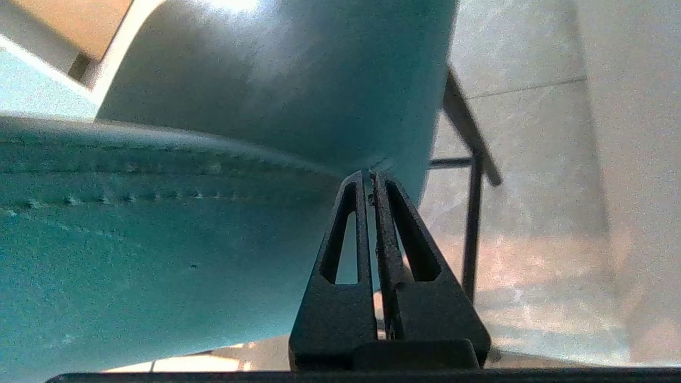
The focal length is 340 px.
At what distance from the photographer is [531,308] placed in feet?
2.091

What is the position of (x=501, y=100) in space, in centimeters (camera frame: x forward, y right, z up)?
(84.6, 39.4, 23.0)

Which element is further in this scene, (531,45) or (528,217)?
(531,45)

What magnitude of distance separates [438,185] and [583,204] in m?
0.291

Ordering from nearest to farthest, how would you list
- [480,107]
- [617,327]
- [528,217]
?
[617,327] < [528,217] < [480,107]

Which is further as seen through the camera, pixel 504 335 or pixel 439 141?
pixel 439 141

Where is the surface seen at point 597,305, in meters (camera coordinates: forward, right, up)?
(0.591, 0.444, -0.195)

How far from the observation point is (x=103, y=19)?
2.285m

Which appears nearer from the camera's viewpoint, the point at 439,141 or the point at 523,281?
the point at 523,281

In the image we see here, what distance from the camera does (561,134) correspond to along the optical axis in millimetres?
744

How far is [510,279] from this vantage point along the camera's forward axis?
0.674 metres

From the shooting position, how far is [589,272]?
61.5cm

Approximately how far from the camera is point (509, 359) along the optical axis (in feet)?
2.022

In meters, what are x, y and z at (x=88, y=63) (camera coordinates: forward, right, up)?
(2.280, -1.713, 0.871)

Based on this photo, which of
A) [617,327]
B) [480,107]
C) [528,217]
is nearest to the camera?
[617,327]

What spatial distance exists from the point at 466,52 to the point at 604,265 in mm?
637

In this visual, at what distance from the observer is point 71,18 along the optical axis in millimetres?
2136

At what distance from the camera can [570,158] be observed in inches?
28.16

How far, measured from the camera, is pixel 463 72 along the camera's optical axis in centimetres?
92.9

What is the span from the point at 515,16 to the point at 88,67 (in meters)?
2.596

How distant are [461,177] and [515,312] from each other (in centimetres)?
31.1

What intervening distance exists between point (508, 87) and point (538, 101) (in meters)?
0.084

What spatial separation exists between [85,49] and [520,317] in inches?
110.32
